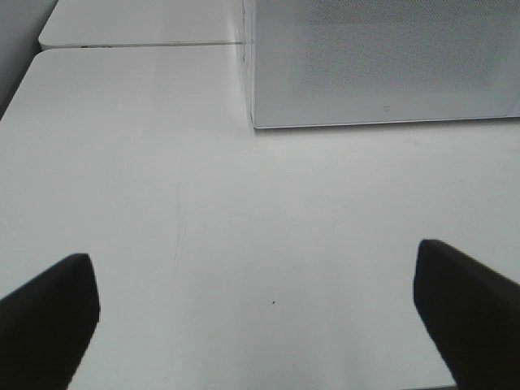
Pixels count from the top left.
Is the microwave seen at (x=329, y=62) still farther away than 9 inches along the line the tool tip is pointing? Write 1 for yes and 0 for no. 1
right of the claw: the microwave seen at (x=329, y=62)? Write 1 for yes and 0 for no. 1
